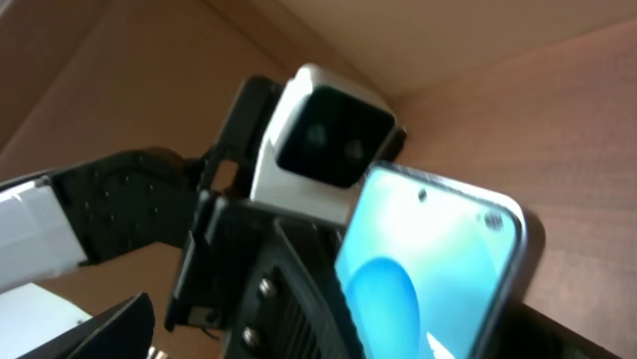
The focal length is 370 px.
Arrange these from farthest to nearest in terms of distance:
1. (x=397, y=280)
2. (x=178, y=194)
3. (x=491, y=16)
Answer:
(x=491, y=16)
(x=178, y=194)
(x=397, y=280)

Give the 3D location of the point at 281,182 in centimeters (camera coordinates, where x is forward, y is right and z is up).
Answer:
(17.3, -1.7, -0.1)

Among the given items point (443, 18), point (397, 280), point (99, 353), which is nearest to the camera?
point (99, 353)

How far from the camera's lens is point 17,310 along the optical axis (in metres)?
1.83

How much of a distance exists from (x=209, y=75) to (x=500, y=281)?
0.80m

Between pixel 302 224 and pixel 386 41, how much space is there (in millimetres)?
636

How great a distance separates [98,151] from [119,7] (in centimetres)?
29.0

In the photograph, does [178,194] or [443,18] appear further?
[443,18]

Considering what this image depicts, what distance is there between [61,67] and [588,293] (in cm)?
87.8

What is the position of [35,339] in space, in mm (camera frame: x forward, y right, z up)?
(1839, -1405, -794)

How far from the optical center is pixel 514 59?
1.797 feet

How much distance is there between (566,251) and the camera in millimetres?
299

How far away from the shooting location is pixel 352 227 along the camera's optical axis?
133 millimetres

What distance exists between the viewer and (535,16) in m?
0.47

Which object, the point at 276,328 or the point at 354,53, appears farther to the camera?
the point at 354,53

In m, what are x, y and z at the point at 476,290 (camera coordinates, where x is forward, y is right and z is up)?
(0.080, 0.035, -0.024)

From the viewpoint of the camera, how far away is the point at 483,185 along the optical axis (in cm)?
43.7

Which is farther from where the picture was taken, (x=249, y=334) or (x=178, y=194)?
(x=178, y=194)

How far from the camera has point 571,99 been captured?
0.40 metres

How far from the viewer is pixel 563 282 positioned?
0.28 meters

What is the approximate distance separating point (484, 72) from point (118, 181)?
0.58m

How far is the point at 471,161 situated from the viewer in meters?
0.49

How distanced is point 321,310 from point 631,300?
0.24 metres
